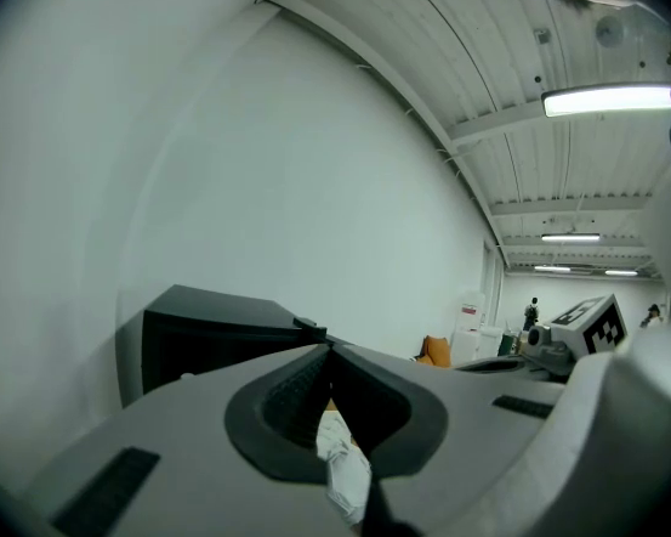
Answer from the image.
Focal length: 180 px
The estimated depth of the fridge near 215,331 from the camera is 30.7 centimetres.
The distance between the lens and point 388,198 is 112.6 centimetres.
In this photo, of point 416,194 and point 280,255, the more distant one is point 416,194.
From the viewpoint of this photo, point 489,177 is 196.6 centimetres away.
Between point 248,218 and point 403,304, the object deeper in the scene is point 403,304.
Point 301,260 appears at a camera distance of 79.2 centimetres.
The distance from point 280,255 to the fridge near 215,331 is 46.1 centimetres.
